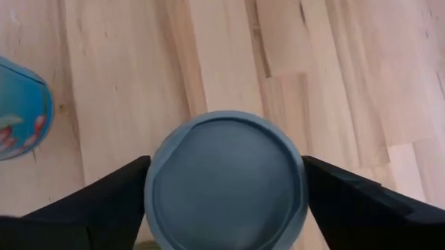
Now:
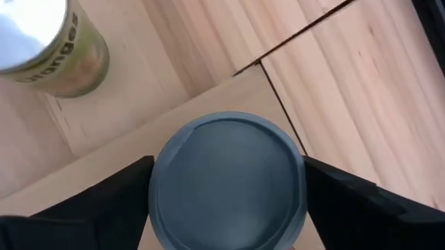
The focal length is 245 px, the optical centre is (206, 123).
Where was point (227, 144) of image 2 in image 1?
moved
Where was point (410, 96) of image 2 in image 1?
out of view
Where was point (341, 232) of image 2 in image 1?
on the gripper
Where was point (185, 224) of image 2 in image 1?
moved
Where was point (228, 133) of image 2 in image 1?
moved
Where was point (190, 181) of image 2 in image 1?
moved
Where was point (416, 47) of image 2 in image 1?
out of view
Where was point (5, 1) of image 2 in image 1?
out of view
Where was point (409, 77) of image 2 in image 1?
out of view
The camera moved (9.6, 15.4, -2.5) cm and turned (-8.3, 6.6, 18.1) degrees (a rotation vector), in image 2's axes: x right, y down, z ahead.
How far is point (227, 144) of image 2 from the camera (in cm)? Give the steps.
In image 1: it moved, so can't triangulate
Estimated depth ~ 10.1 cm
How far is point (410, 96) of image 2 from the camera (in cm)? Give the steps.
In image 1: out of view, so can't triangulate
Estimated depth ~ 27.2 cm
